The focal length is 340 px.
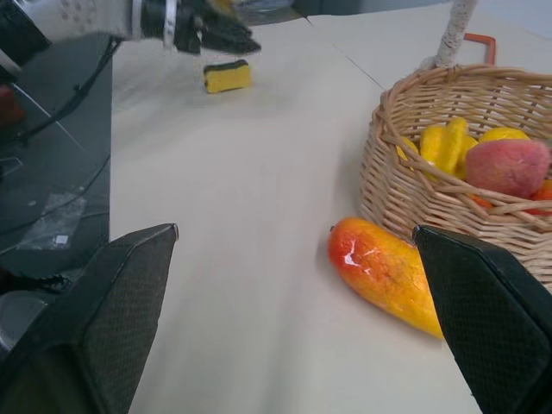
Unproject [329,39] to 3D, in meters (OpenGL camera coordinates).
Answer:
(0.110, 0.318, -0.646)

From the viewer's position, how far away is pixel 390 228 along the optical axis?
28.3 cm

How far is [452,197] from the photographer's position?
224 millimetres

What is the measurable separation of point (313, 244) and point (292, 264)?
0.093 feet

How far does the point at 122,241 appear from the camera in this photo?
0.249 ft

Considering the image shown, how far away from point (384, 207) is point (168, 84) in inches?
15.69

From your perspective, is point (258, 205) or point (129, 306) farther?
point (258, 205)

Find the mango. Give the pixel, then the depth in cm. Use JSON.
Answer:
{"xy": [384, 272], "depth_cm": 23.9}

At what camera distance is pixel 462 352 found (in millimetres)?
76

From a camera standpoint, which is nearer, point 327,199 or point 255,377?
point 255,377

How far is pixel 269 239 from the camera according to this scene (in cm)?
31.5

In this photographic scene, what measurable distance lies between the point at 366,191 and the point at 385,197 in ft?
0.110

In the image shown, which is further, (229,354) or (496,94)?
(496,94)

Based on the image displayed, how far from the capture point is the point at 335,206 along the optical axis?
0.342 m

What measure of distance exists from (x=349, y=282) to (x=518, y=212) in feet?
0.384

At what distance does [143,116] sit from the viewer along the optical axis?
1.524ft

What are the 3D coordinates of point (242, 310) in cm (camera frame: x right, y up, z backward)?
(-2.2, -8.2, -26.8)

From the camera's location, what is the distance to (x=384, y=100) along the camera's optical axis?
0.298m
